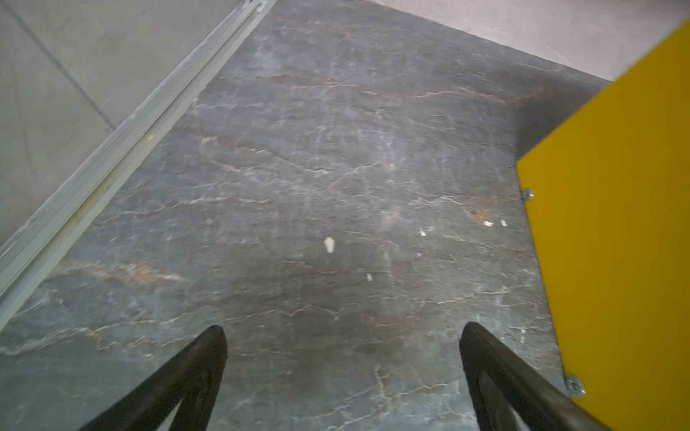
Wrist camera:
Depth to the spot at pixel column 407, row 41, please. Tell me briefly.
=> It's 294mm away.
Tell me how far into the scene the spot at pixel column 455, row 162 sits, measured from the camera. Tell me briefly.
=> 219mm or so.
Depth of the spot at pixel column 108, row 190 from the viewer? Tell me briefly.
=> 164mm or so.
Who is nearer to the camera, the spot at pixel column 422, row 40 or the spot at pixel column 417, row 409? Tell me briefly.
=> That's the spot at pixel column 417, row 409.
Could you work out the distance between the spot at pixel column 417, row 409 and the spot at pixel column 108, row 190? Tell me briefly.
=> I get 234mm.
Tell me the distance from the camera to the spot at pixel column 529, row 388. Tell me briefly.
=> Its depth is about 64mm.
